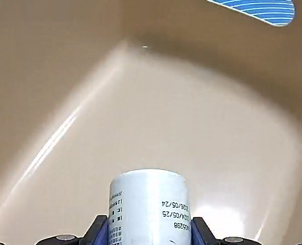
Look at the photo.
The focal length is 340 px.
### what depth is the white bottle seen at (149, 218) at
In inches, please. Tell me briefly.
I'd estimate 4.6 in.

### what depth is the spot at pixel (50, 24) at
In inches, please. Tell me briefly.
I'd estimate 8.4 in.

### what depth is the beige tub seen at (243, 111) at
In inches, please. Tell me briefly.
I'd estimate 10.5 in.

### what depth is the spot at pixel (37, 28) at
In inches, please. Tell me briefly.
I'd estimate 8.0 in.

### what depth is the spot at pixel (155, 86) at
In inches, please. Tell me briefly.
I'd estimate 11.1 in.

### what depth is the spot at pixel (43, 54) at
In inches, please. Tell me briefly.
I'd estimate 8.6 in.

